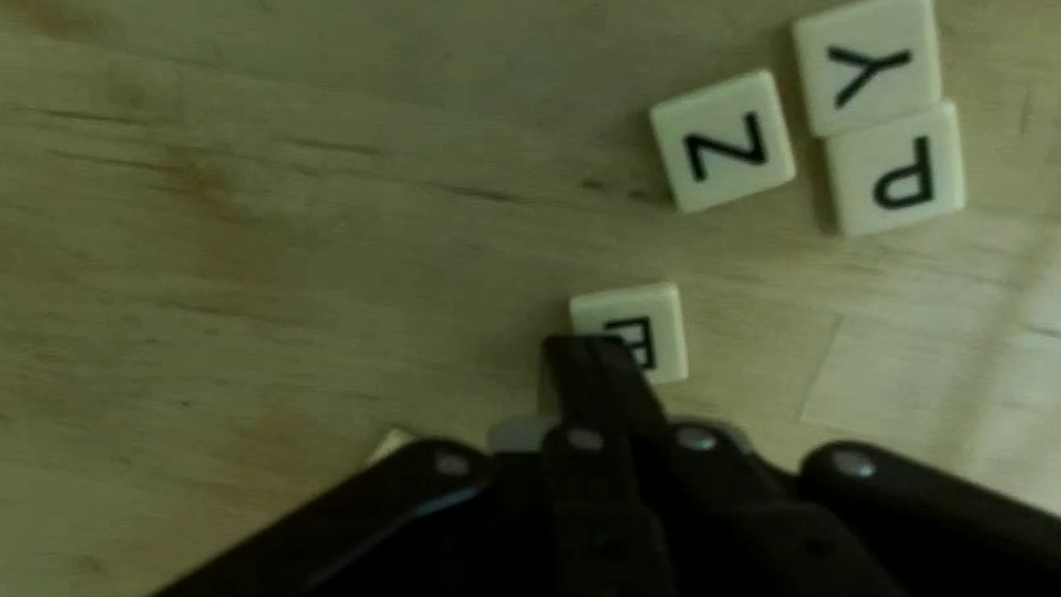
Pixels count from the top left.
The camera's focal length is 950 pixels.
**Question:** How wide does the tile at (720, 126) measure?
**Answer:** 19 millimetres.

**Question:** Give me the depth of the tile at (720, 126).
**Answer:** 148 millimetres.

